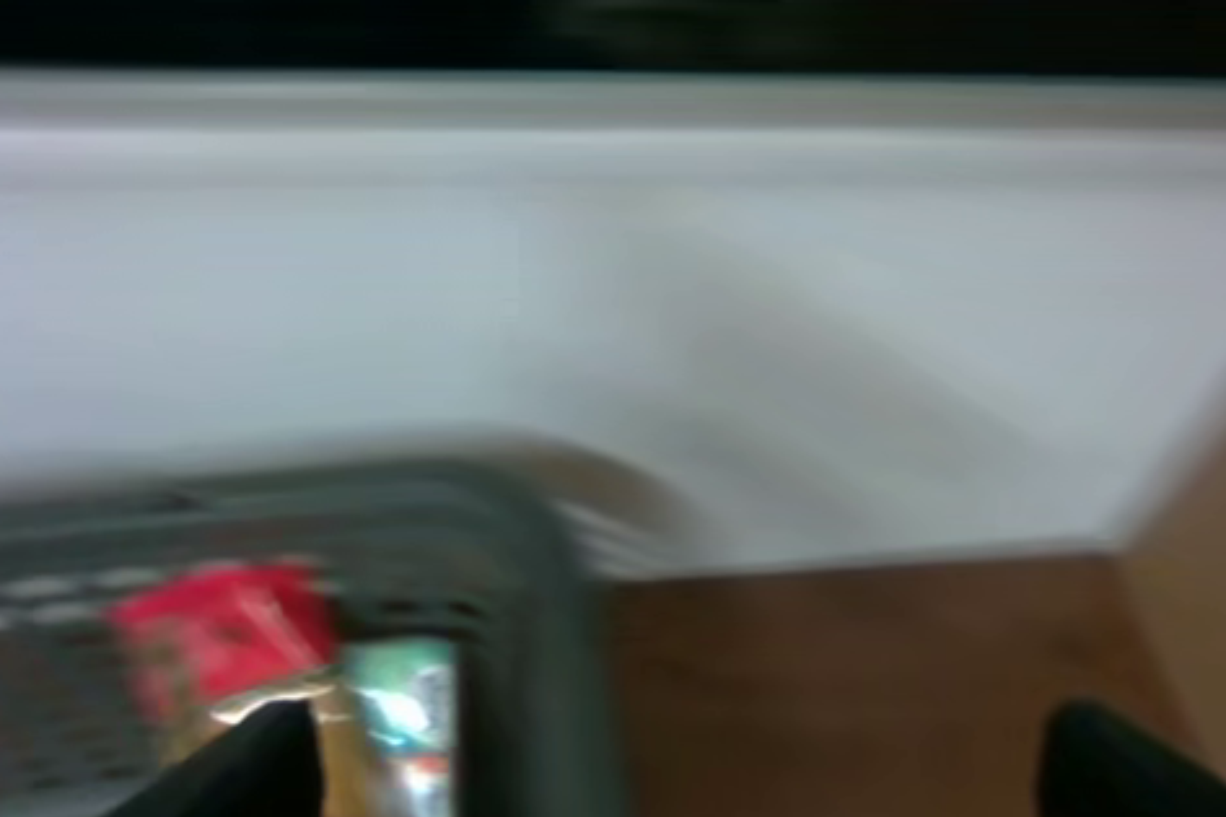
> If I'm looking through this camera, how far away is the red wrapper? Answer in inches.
14.6 in
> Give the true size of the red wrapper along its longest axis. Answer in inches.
3.5 in
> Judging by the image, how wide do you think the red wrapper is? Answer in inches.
2.3 in
